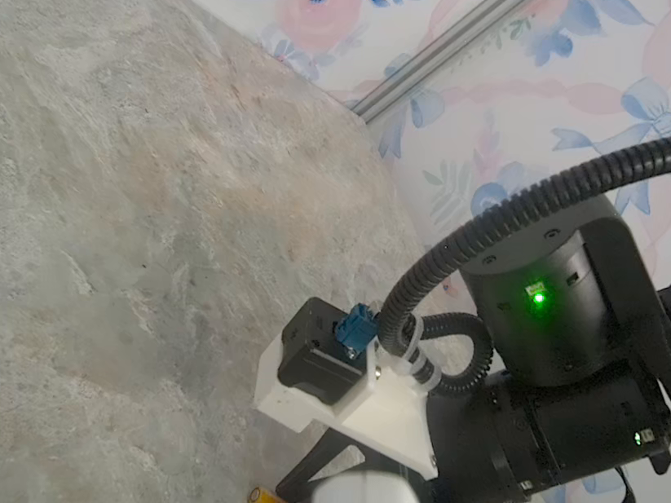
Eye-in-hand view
Input: Estimate the depth separation of the spot at pixel [516, 89] relative to the spot at pixel [63, 275]. Give it in cm. Just the number.
Output: 54.2
Input: What's the distance to the spot at pixel [661, 129] from the camera position? Give it in cm. Just the number.
Output: 71.7
Input: What is the distance between the camera and the spot at pixel [486, 434]? Give it in cm. Just the number.
Output: 25.7
Input: Quick one: the spot at pixel [217, 68] or the spot at pixel [94, 271], which is farther out from the camera?
Output: spot at pixel [217, 68]
Input: Where along the depth axis is the spot at pixel [16, 59], counting from the camera? Give it in cm. Just the number.
Output: 33.4
Input: how far away is the spot at pixel [63, 275] from the spot at pixel [661, 129]
Give it in cm. Just the number.
Output: 74.5
